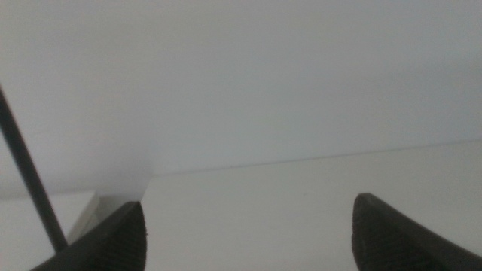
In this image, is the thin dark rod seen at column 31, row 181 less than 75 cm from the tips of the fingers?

yep

